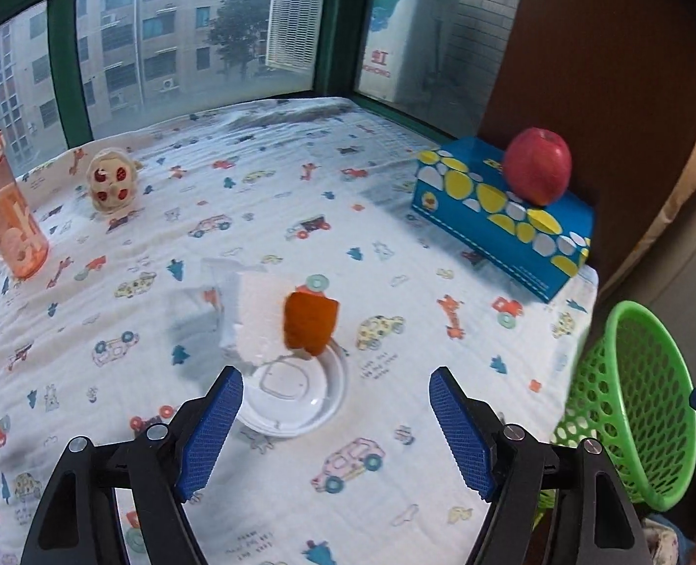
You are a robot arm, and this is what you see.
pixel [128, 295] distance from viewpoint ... 10 inches
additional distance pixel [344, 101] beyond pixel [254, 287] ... 18 inches
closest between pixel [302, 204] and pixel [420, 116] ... pixel [302, 204]
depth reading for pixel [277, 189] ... 15 inches
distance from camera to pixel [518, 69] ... 12 inches
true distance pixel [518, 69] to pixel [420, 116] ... 14 inches
